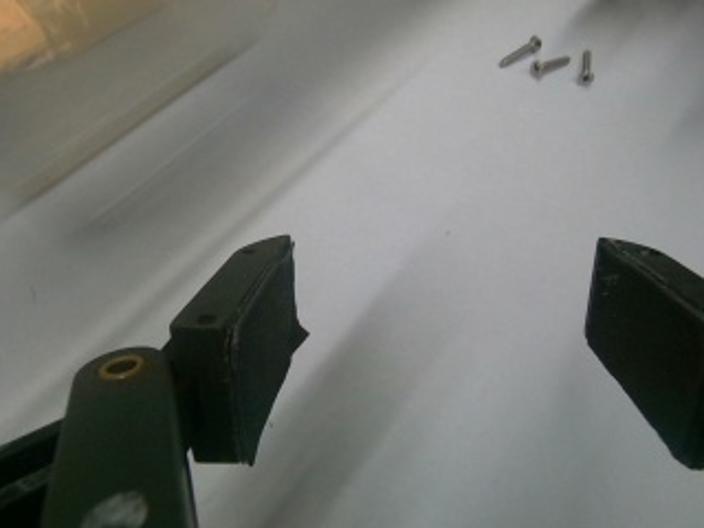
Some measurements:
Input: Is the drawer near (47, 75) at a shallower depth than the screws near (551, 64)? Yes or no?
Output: yes
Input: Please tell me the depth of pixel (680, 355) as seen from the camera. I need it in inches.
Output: 2.8 in
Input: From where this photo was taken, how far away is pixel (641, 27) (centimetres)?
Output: 23.9 cm
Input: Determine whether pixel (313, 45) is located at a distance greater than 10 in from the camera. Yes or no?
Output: no
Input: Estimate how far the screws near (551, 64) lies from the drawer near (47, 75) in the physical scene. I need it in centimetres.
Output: 20.9 cm
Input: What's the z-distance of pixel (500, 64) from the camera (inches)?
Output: 8.4 in
